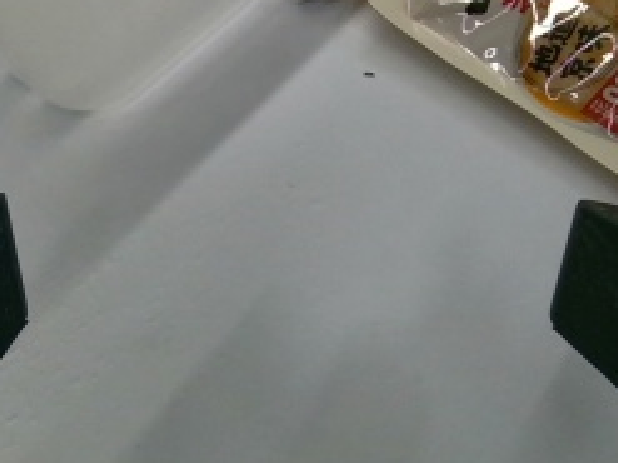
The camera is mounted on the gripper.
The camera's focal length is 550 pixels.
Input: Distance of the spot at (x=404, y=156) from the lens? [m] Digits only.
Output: 0.162
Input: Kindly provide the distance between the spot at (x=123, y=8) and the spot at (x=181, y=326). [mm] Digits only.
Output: 96
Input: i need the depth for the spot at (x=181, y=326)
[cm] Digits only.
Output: 14.2
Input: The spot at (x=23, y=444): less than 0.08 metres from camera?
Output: no
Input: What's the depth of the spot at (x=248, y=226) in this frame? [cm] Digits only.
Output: 15.5
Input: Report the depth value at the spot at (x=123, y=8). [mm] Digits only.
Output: 157
